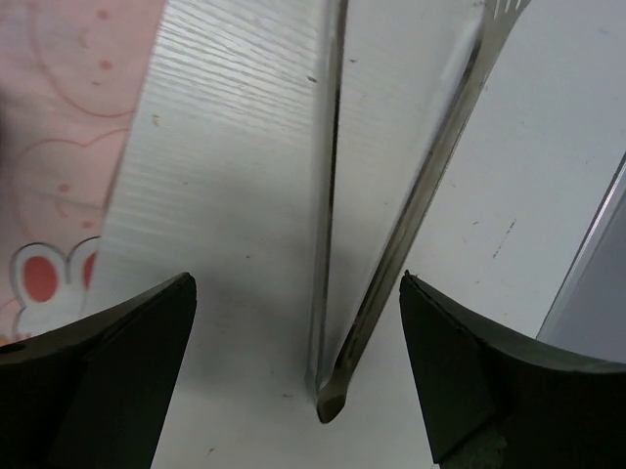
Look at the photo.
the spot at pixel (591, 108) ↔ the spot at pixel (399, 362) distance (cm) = 18
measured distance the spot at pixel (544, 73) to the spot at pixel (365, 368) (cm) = 19
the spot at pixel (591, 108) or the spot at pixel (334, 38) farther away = spot at pixel (591, 108)
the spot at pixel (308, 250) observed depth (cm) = 20
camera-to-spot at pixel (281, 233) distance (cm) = 20
